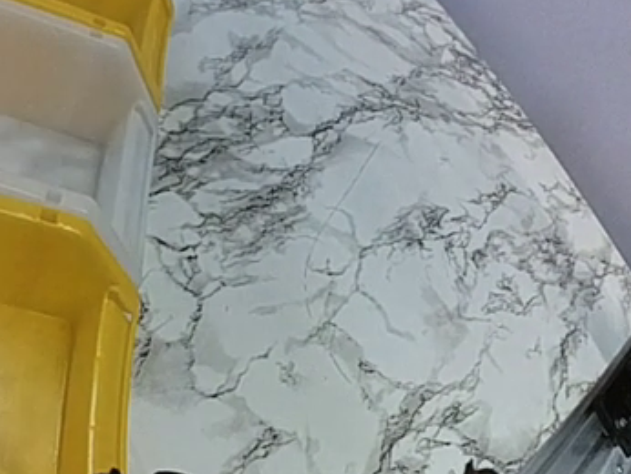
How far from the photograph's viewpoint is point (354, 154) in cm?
50.7

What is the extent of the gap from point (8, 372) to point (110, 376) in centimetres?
5.6

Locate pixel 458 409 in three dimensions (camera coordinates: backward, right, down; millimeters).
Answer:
(-419, 101, 123)

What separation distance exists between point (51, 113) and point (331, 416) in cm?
24.4

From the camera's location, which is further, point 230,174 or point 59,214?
point 230,174

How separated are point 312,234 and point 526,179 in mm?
344

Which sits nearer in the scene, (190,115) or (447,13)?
(190,115)

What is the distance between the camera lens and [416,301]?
17.88 inches

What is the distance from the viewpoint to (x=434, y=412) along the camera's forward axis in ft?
1.33

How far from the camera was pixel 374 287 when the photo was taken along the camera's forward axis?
437mm

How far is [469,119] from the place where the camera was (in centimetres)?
66.5

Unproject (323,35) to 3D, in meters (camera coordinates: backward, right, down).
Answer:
(-0.587, 0.009, -0.199)

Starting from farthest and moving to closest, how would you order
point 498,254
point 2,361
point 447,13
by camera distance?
point 447,13 > point 498,254 > point 2,361

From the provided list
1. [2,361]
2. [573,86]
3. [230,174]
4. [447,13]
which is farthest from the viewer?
[447,13]

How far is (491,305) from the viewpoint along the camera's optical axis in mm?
504

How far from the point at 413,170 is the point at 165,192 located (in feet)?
0.82

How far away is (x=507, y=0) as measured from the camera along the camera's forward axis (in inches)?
31.55

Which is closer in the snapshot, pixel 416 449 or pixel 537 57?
pixel 416 449

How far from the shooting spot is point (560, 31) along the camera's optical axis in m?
0.76

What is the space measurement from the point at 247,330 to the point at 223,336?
0.055ft

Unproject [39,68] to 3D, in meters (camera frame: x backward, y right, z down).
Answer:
(-0.307, -0.153, -0.091)

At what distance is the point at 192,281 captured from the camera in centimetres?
35.3

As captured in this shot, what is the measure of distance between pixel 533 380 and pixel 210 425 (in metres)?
0.29
